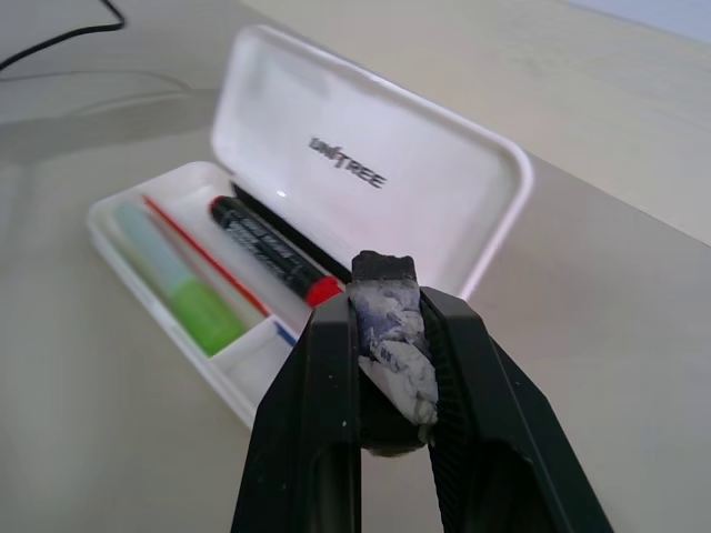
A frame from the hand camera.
<question>For this image, determine the depth of the spot at pixel (119, 251). (Unit: cm) No need to be exact.</question>
<answer>25 cm</answer>
<question>Find the depth of the spot at pixel (354, 151). (Unit: cm) No need to be exact.</question>
<answer>24 cm</answer>
<question>Not the pixel distance, the real one: how far is the spot at pixel (107, 263) from the spot at pixel (354, 151)? (Unit: cm) No need to be exact.</question>
<answer>15 cm</answer>
<question>If you measured straight from the spot at pixel (246, 66) to the spot at pixel (143, 268) with a ruler, what would you get? (Unit: cm) No need to be exact.</question>
<answer>13 cm</answer>
<question>Give me the range from the camera to the spot at pixel (143, 268). (Unit: cm) No need to be exact.</question>
<answer>24 cm</answer>
